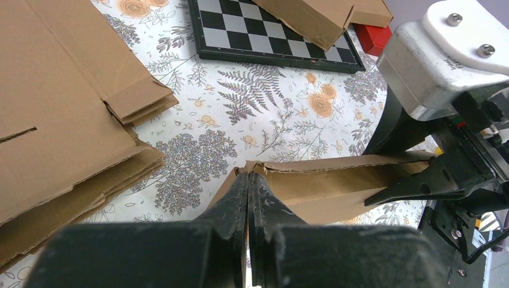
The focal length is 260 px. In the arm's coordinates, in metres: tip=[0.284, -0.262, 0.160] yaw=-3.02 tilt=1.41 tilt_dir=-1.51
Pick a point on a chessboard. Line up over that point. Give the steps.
Chessboard: at (240, 35)
Where the gripper would land: (201, 230)
Error right in the picture: about 0.024 m
Error up in the picture: about 0.283 m
Picture right, in the arm's axes = (cos(yaw), sin(yaw)) = (cos(-3.02), sin(-3.02)) = (-0.993, -0.121)
Picture up, in the arm's axes = (-sin(yaw), cos(yaw)) = (0.121, -0.993)
Move = error right * picture right + error up * picture up = 0.024 * (-0.993, -0.121) + 0.283 * (0.121, -0.993) = (0.010, -0.284) m
Goal = tip + move = (0.284, -0.262) + (0.010, -0.284) = (0.294, -0.546) m
Length of the move = sqrt(0.010^2 + (-0.284)^2) = 0.284 m
Lined up to begin with (within 0.02 m)? 0.284 >= 0.02, so no
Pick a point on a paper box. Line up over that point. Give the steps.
Paper box: at (80, 88)
Where the gripper would land: (201, 230)
Error right in the picture: about -0.144 m
Error up in the picture: about 0.124 m
Picture right, in the arm's axes = (cos(yaw), sin(yaw)) = (cos(-3.02), sin(-3.02)) = (-0.993, -0.121)
Picture up, in the arm's axes = (-sin(yaw), cos(yaw)) = (0.121, -0.993)
Move = error right * picture right + error up * picture up = -0.144 * (-0.993, -0.121) + 0.124 * (0.121, -0.993) = (0.158, -0.106) m
Goal = tip + move = (0.284, -0.262) + (0.158, -0.106) = (0.442, -0.368) m
Length of the move = sqrt(0.158^2 + (-0.106)^2) = 0.190 m
Lined up to begin with (within 0.02 m)? 0.190 >= 0.02, so no
